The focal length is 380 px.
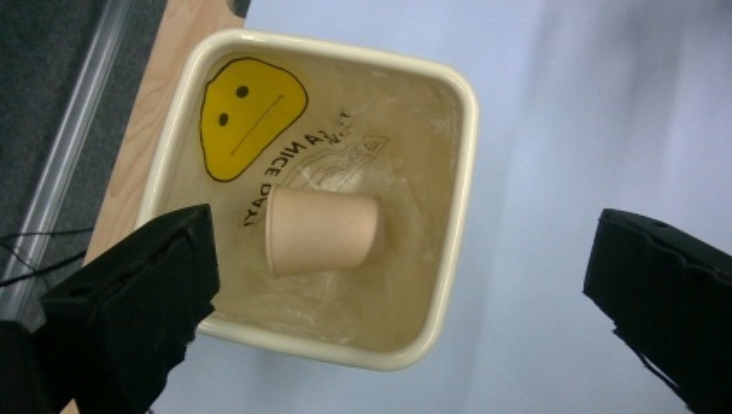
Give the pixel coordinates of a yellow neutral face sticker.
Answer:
(246, 118)

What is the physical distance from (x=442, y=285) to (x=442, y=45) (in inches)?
10.24

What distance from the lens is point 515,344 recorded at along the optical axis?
1.010 feet

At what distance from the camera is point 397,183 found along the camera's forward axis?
0.301 meters

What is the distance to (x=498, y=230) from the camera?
32.3 centimetres

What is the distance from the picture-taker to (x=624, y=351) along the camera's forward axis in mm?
304

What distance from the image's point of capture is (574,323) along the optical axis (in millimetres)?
308

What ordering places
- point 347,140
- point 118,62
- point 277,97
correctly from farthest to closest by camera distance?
point 118,62 → point 347,140 → point 277,97

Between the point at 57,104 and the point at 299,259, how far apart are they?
1356 mm

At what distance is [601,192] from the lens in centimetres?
32.4

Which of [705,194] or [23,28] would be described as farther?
[23,28]

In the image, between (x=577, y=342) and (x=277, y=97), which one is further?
(x=577, y=342)

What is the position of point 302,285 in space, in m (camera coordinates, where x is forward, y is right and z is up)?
(0.294, -0.048, -0.062)

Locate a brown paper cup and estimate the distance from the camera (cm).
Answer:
[320,232], 25.8 cm

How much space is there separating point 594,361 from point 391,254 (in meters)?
0.195

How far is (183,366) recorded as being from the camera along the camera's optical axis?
0.316 meters

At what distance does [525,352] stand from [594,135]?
20.0 cm

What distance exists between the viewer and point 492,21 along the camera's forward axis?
0.354 meters

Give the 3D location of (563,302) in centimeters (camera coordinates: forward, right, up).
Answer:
(31.1, 16.7, -8.1)
